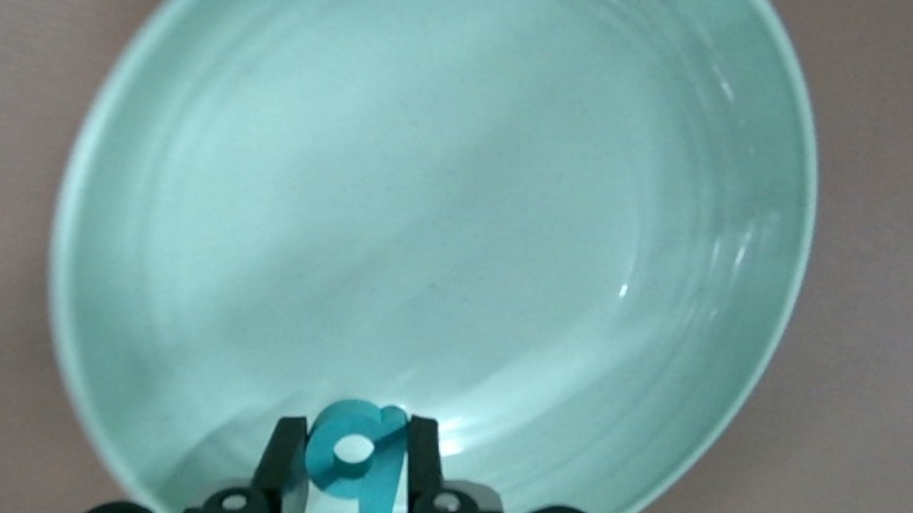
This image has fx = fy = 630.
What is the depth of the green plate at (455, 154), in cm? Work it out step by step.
True span ≈ 19.6 cm
Edge pixels: (64, 182), (813, 195)
Span in the image = √((813 - 64)² + (195 - 182)²) = 749 px
Depth = focal length · true span / span in the image = 630 · 19.6 / 749 = 16.5 cm
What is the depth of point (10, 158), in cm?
14.9
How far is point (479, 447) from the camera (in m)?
0.205
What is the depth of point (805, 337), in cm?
23.7
